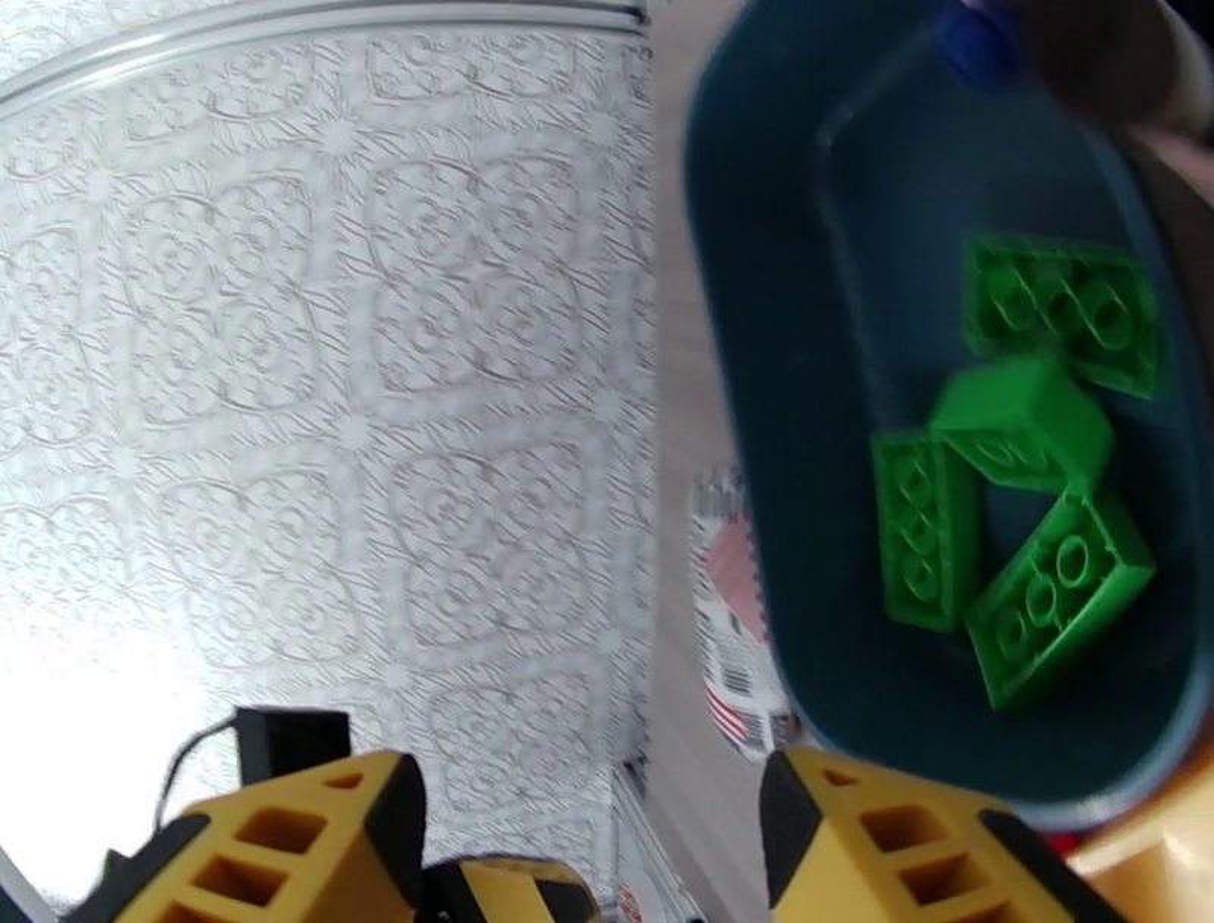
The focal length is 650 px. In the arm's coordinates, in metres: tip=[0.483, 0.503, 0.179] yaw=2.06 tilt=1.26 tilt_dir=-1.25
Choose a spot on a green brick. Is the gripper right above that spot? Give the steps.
Green brick: at (1085, 565)
Where the gripper would land: (1078, 603)
Gap right in the image ≈ -0.001 m
Gap up in the image ≈ 0.011 m
Image right, in the arm's axes = (cos(yaw), sin(yaw)) = (cos(2.06), sin(2.06)) = (-0.470, 0.883)
Image up, in the arm's axes = (-sin(yaw), cos(yaw)) = (-0.883, -0.470)
Move = gap right * image right + gap up * image up = -0.001 * (-0.470, 0.883) + 0.011 * (-0.883, -0.470) = (-0.009, -0.006) m
New position = tip + move = (0.483, 0.503) + (-0.009, -0.006) = (0.474, 0.497) m
Distance to move = sqrt((-0.009)^2 + (-0.006)^2) = 0.011 m
Lined up (within 0.02 m)? 0.011 < 0.02, so yes
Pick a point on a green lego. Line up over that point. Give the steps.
Green lego: at (924, 481)
Where the gripper would land: (1078, 603)
Gap right in the image ≈ -0.073 m
Gap up in the image ≈ 0.009 m
Image right, in the arm's axes = (cos(yaw), sin(yaw)) = (cos(2.06), sin(2.06)) = (-0.470, 0.883)
Image up, in the arm's axes = (-sin(yaw), cos(yaw)) = (-0.883, -0.470)
Move = gap right * image right + gap up * image up = -0.073 * (-0.470, 0.883) + 0.009 * (-0.883, -0.470) = (0.026, -0.069) m
New position = tip + move = (0.483, 0.503) + (0.026, -0.069) = (0.509, 0.434) m
Distance to move = sqrt(0.026^2 + (-0.069)^2) = 0.074 m
Lined up to begin with (within 0.02 m)? 0.074 >= 0.02, so no
